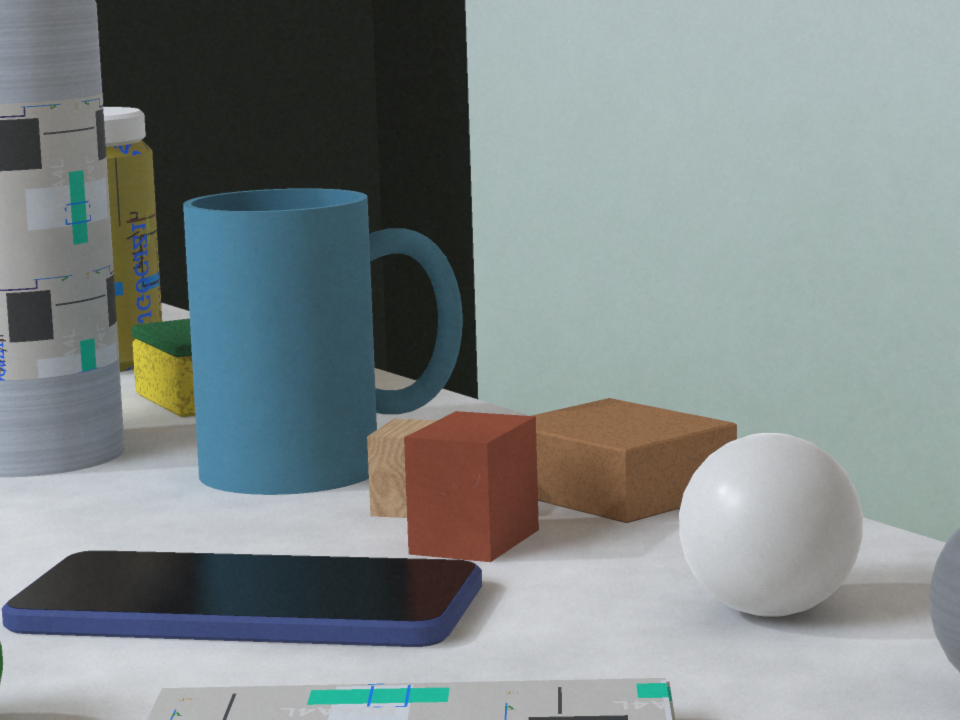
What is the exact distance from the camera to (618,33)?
143.5 centimetres

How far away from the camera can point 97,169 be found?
0.92 m

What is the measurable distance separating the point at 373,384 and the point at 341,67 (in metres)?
2.54

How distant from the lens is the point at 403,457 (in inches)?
32.73

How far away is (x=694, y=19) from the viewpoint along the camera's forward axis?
1.37 metres

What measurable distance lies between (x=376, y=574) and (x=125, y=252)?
0.42 metres

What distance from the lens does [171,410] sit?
3.352ft

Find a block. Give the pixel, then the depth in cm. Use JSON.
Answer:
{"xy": [471, 485], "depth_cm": 77.3}

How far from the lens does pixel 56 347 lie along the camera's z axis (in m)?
0.91

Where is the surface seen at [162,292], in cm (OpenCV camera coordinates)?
(-46.0, -9.8, 329.6)

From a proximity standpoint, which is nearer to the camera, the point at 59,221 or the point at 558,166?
the point at 59,221

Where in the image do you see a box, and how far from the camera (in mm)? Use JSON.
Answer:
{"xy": [622, 457], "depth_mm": 814}

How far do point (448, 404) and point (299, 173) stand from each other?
2.39 meters

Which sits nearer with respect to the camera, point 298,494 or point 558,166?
point 298,494

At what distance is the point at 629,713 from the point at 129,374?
0.57m

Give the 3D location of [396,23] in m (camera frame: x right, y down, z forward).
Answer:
(-0.140, -0.563, 3.802)

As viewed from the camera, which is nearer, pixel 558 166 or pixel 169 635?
pixel 169 635

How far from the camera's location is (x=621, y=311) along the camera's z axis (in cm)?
147.2

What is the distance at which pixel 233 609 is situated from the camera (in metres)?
0.70
